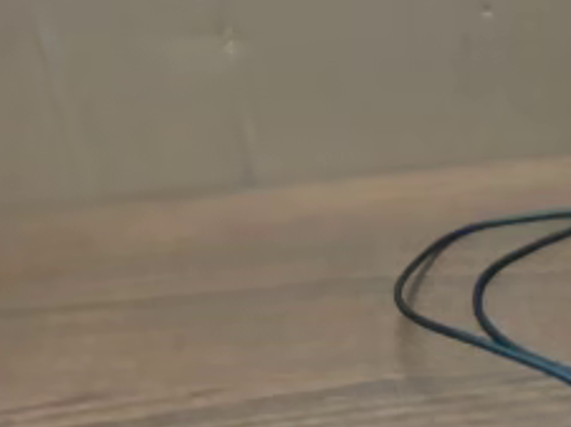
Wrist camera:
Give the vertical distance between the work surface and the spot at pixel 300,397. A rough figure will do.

The spot at pixel 300,397 is 0 centimeters above the work surface.

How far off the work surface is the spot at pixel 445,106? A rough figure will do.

The spot at pixel 445,106 is 5 centimeters above the work surface.

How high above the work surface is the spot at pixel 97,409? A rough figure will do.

Measured up from the work surface, the spot at pixel 97,409 is at 0 centimeters.

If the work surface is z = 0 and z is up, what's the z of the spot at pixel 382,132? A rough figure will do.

Relative to the work surface, the height of the spot at pixel 382,132 is 4 centimeters.

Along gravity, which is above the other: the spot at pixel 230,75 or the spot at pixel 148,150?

Of the spot at pixel 230,75 and the spot at pixel 148,150, the spot at pixel 230,75 is higher.

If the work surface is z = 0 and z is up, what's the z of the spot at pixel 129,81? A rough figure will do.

The spot at pixel 129,81 is 10 centimeters above the work surface.

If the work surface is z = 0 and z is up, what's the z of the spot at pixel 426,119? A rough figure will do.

The spot at pixel 426,119 is 4 centimeters above the work surface.

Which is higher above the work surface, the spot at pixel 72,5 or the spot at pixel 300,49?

The one that's higher is the spot at pixel 72,5.

